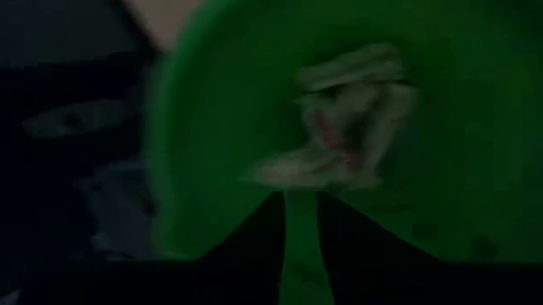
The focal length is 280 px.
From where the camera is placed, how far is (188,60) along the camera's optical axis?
10.1 cm

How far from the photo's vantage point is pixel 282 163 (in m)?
0.19

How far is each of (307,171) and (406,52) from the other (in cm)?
10.5

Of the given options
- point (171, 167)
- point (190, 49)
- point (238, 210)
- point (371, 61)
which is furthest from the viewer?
point (371, 61)

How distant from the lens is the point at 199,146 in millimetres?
138

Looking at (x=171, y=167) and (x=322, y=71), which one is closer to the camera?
(x=171, y=167)

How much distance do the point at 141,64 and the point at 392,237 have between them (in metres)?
0.27

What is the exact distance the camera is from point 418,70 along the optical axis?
0.630ft

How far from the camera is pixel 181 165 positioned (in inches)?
5.02

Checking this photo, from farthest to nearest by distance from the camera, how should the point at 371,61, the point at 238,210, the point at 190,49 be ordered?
the point at 371,61, the point at 238,210, the point at 190,49

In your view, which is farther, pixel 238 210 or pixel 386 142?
pixel 386 142

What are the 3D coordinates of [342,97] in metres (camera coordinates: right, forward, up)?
(0.050, 0.198, 0.039)

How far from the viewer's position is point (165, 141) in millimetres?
117

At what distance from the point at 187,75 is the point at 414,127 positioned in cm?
16.7

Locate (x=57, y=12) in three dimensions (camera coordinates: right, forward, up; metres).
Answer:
(-0.205, 0.271, 0.134)

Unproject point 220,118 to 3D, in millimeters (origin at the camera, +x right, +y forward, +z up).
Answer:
(-27, 147, 18)

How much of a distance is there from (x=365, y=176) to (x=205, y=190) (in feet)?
0.40

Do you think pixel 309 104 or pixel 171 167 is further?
pixel 309 104

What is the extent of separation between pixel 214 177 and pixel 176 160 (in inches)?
1.15

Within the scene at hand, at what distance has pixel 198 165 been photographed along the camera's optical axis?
139 mm

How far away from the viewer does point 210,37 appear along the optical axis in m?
0.10

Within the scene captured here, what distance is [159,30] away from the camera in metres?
0.25

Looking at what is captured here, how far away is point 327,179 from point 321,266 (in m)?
0.06
